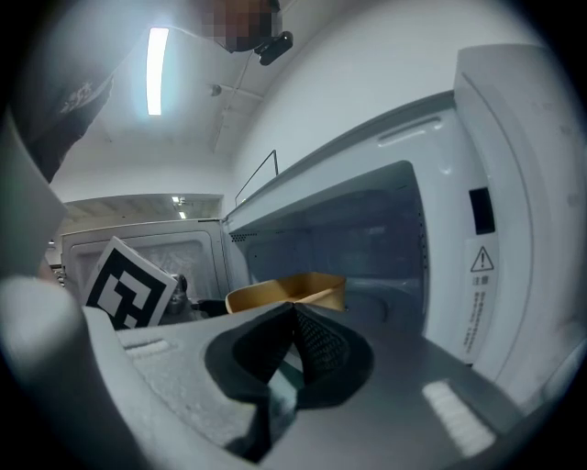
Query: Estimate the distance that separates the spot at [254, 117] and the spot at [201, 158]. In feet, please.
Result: 5.0
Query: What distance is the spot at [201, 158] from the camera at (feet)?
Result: 7.9
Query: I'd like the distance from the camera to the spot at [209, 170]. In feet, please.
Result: 8.2
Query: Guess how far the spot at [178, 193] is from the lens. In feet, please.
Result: 7.0
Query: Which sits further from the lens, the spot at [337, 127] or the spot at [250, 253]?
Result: spot at [337, 127]
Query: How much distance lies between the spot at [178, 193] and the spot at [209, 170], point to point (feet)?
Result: 2.6
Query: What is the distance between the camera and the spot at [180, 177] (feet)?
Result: 7.0
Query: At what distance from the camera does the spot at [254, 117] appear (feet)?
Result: 5.7
